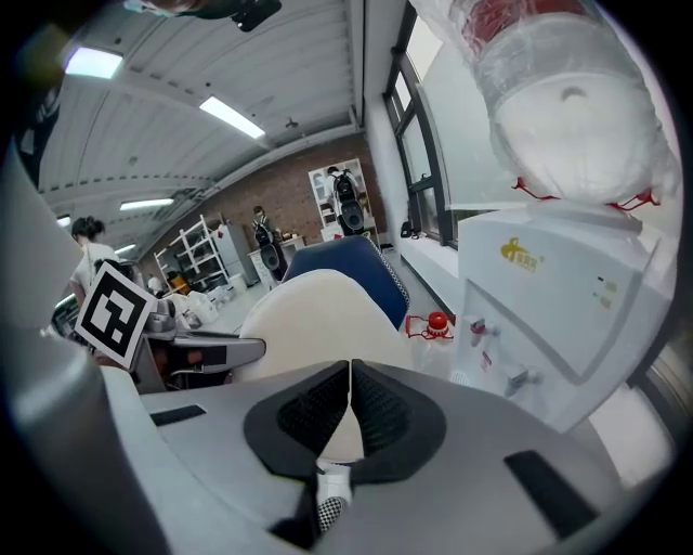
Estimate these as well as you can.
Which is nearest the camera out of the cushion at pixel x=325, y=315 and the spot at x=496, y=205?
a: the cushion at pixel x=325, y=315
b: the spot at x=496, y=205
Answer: a
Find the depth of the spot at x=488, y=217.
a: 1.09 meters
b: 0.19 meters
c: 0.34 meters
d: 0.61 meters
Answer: b
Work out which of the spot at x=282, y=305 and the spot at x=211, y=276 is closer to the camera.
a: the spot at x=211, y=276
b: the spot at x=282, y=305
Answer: b
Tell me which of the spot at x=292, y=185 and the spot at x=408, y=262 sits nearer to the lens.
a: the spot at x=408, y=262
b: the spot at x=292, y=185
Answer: a
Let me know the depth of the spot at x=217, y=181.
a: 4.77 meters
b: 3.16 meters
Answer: b
